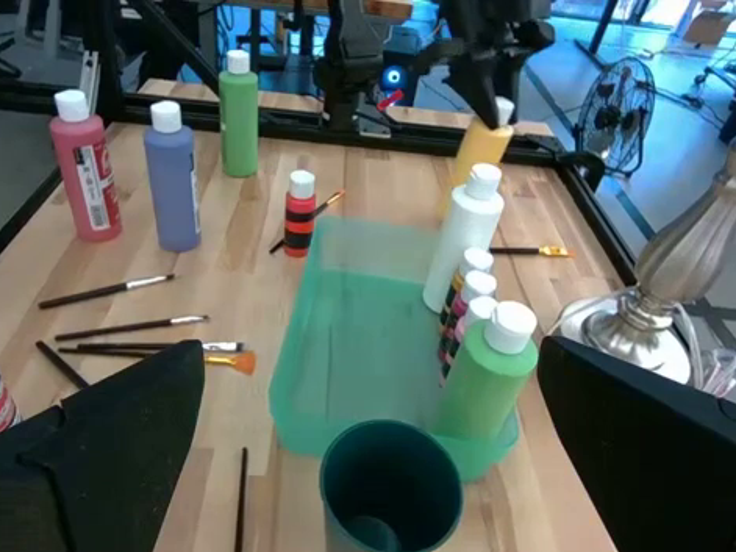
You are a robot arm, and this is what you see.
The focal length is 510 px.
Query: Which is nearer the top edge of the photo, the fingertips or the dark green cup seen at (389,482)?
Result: the fingertips
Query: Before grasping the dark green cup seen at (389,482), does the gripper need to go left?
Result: no
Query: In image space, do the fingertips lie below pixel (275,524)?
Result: no
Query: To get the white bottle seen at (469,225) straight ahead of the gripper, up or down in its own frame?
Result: down
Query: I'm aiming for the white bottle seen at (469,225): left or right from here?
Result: right
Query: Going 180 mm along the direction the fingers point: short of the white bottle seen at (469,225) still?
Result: yes
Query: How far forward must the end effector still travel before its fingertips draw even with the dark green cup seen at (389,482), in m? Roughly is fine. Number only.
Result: 0.18
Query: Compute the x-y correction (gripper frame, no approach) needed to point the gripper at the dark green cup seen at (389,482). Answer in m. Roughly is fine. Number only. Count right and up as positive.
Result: 0.03, -0.20
